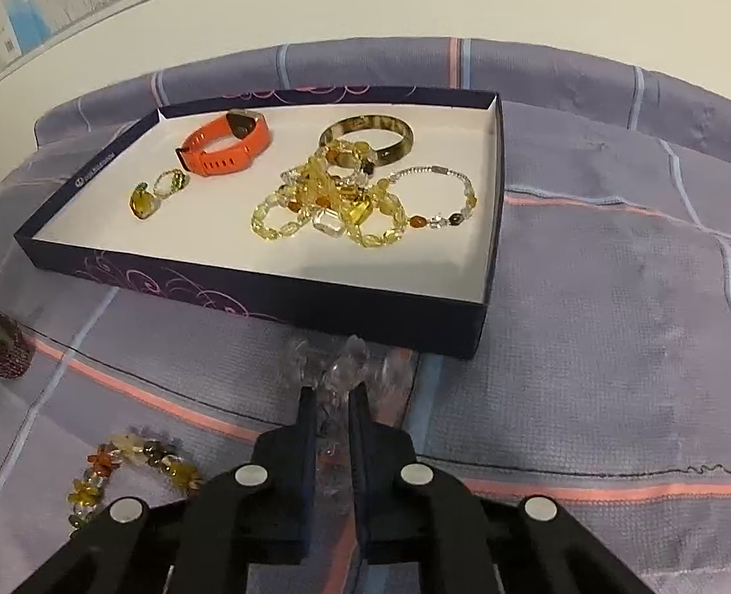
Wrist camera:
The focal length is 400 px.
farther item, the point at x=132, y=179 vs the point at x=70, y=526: the point at x=132, y=179
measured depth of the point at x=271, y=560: 64 millimeters
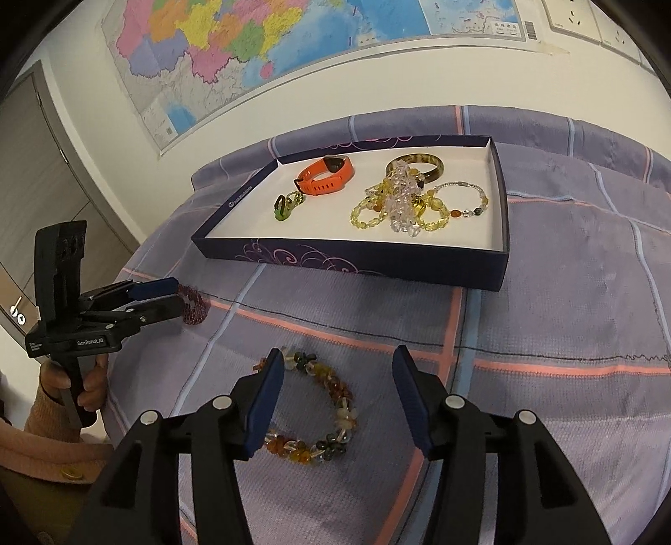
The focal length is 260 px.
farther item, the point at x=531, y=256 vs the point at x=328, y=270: the point at x=328, y=270
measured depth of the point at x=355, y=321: 153 millimeters
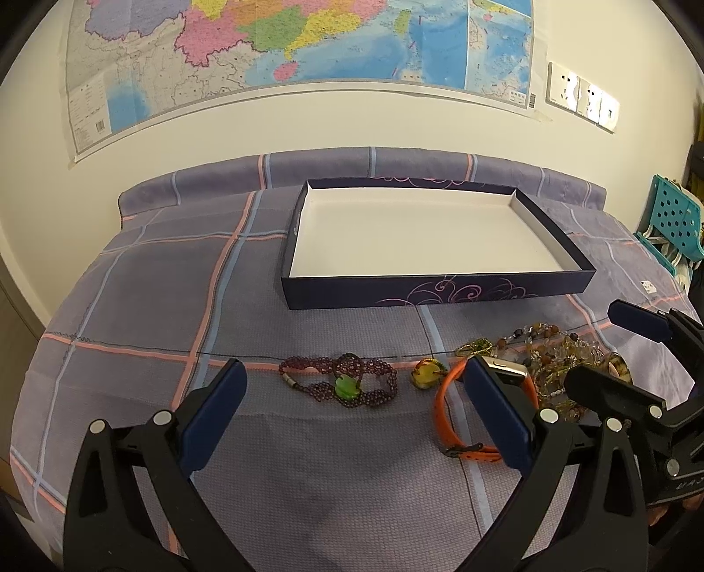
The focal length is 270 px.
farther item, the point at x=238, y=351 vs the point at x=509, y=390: the point at x=238, y=351
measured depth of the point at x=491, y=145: 385 millimeters
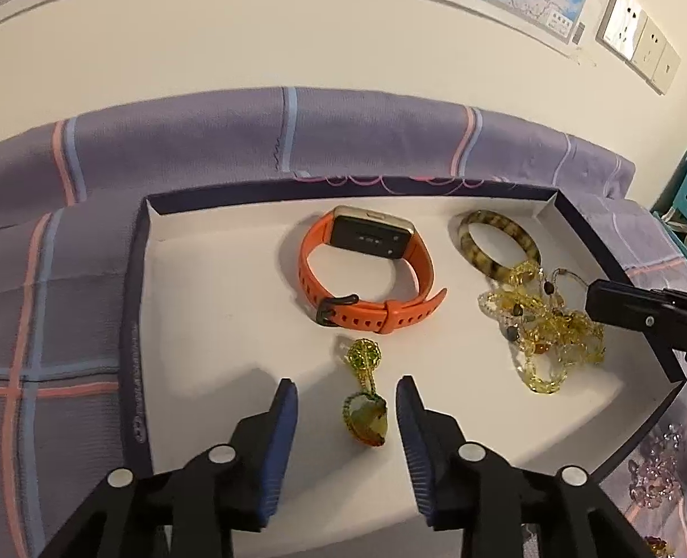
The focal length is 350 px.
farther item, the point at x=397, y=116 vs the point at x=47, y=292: the point at x=397, y=116
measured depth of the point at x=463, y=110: 278 millimeters
